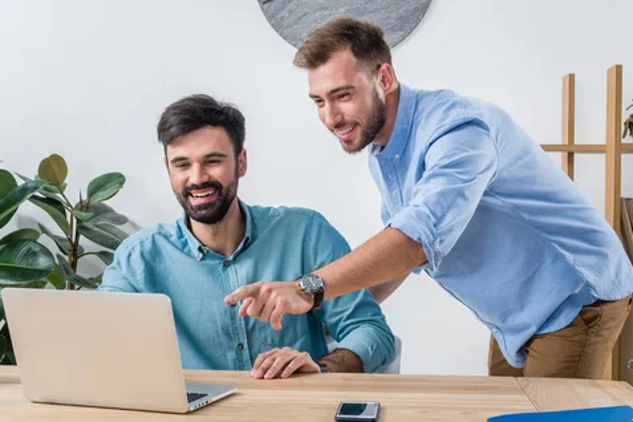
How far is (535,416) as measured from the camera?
1400mm

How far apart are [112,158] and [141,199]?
21 cm

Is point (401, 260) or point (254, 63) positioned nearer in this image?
point (401, 260)

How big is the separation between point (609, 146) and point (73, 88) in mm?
2127

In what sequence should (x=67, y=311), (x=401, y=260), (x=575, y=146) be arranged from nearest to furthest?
(x=67, y=311) < (x=401, y=260) < (x=575, y=146)

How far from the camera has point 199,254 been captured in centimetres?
221

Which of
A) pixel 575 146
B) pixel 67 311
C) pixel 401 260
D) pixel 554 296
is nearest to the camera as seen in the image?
pixel 67 311

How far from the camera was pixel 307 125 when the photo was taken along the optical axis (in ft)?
11.1

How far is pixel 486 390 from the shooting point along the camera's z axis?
1619 mm

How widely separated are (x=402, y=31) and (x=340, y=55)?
1.25m

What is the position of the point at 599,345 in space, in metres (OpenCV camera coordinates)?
(0.72, 0.35, 2.16)

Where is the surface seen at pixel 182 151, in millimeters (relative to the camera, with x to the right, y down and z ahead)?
(-365, -161, 2260)

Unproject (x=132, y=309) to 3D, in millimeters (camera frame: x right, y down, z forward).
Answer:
(-315, 169, 1416)

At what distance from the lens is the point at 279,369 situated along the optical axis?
68.0 inches

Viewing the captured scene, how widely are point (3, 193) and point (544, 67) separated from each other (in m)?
2.13

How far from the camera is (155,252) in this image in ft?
7.35

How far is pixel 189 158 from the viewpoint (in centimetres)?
226

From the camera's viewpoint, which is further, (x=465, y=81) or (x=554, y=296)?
(x=465, y=81)

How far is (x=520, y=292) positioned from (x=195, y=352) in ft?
2.78

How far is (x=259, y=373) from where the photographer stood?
172 centimetres

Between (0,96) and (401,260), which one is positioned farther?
(0,96)

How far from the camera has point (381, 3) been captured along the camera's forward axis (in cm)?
331

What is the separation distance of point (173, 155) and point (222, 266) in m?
0.33
